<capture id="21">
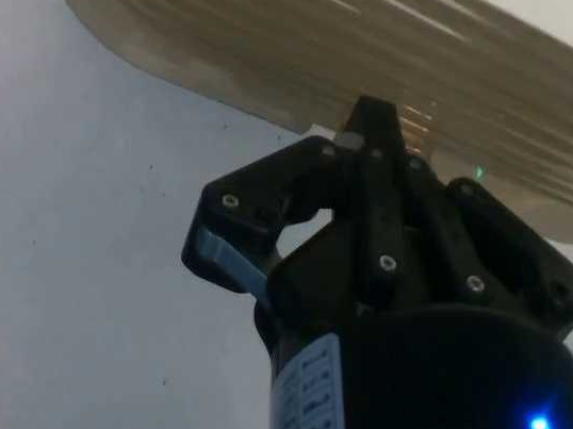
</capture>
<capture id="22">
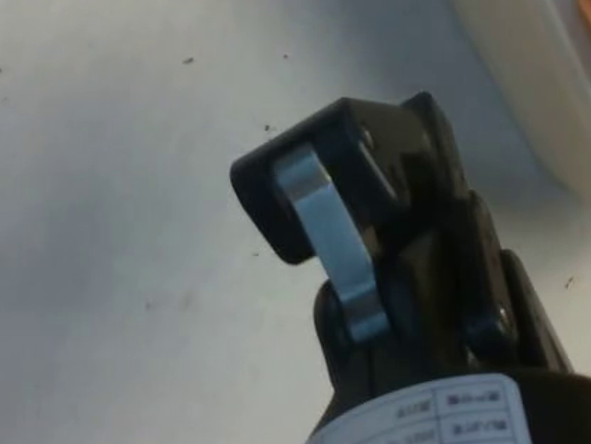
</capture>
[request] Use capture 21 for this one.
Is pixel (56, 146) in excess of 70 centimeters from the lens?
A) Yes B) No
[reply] B
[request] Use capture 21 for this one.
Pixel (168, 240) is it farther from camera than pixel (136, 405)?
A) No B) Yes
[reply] A
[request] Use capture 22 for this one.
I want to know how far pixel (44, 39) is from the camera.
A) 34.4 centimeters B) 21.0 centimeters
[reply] A
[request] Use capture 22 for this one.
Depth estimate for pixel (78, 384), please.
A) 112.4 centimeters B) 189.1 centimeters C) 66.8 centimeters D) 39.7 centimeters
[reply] D
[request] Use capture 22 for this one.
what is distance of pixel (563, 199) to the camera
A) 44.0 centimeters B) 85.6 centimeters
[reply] A
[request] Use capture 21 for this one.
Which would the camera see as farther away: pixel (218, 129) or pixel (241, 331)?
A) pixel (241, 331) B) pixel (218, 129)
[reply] A
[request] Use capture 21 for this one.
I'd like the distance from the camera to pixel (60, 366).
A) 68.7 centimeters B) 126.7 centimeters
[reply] A
